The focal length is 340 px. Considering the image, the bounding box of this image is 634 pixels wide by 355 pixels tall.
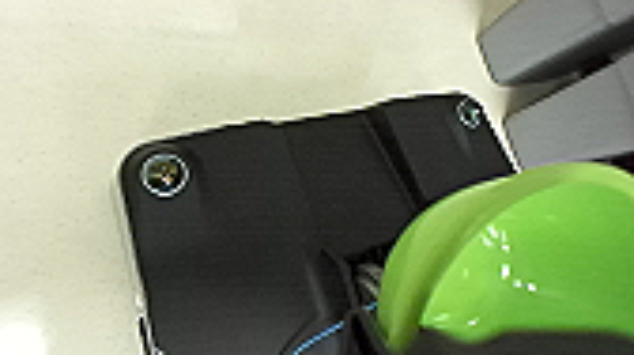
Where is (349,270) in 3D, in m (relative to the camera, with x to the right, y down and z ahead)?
(0.038, 0.108, 0.401)

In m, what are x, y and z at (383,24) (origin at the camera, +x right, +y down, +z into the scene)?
(0.196, -0.456, 1.017)

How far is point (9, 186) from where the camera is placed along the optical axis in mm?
616

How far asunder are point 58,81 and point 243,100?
1.203ft

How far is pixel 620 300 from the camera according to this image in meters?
0.13

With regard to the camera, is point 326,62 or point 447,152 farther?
point 326,62

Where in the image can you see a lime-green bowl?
(530, 266)

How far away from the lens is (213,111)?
779mm

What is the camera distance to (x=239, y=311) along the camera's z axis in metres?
0.40

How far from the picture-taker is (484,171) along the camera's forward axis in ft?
1.99

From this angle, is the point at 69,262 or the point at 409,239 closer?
the point at 409,239

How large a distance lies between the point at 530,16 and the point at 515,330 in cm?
115.3

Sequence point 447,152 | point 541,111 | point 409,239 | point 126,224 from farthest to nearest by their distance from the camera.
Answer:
point 541,111, point 447,152, point 126,224, point 409,239

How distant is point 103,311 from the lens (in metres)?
0.60

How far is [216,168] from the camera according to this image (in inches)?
18.00

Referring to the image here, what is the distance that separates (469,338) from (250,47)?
841 mm

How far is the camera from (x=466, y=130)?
0.63 m

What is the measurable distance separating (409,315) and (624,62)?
1070mm
